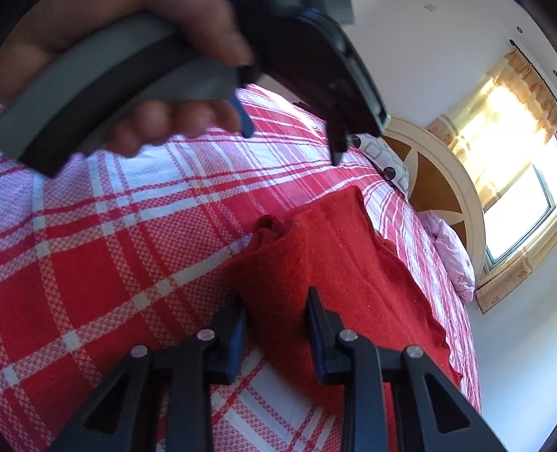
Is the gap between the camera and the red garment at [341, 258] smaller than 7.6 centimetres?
Nope
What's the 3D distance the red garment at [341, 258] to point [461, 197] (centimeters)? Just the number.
167.3
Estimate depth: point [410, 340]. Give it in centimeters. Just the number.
18.6
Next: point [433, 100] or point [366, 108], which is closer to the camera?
point [366, 108]
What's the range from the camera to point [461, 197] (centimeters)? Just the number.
122.9
